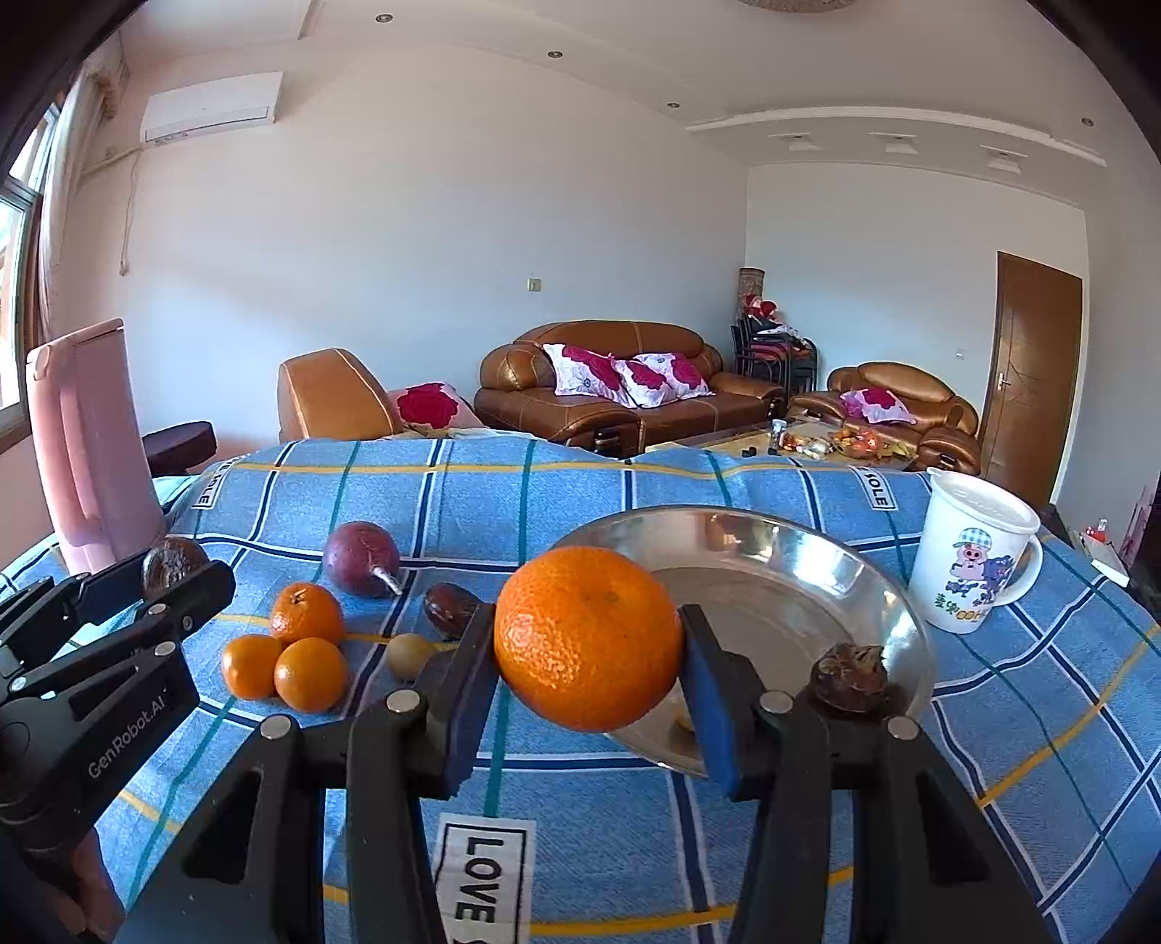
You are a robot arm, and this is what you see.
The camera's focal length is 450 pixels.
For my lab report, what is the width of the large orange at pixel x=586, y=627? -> 0.043 m
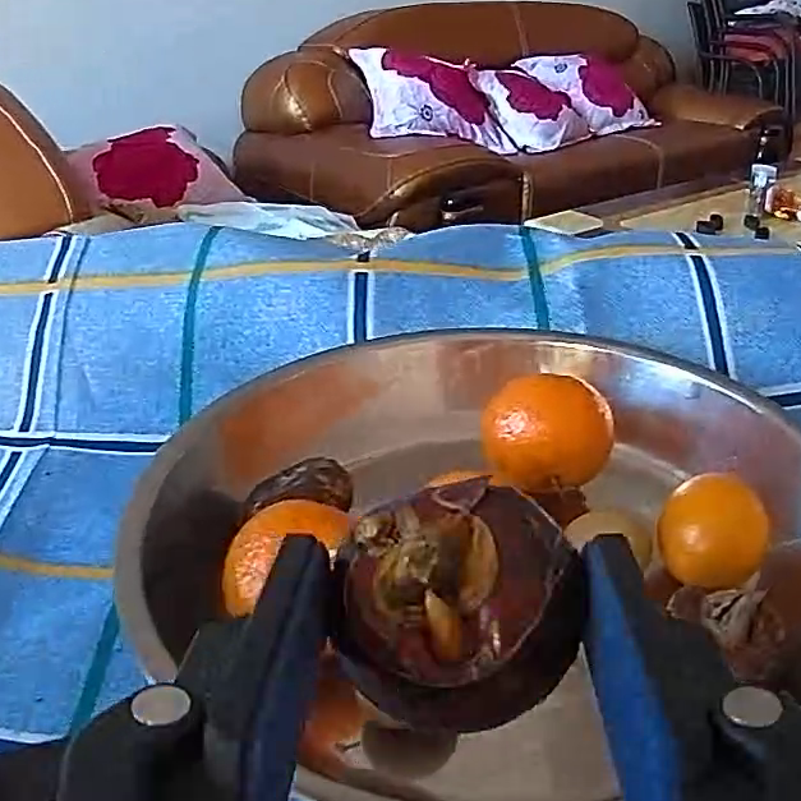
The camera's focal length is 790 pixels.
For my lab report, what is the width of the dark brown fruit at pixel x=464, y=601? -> 0.037 m
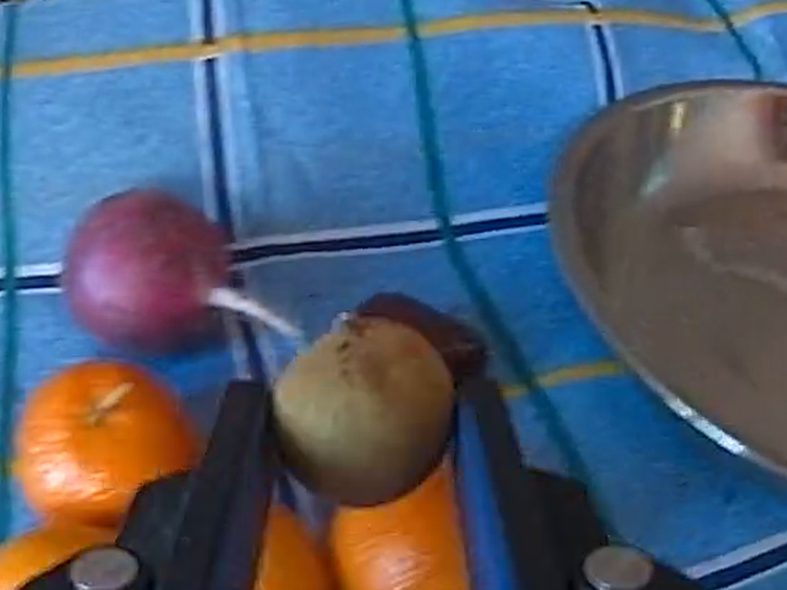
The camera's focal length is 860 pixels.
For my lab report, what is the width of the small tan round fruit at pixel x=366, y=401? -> 0.026 m
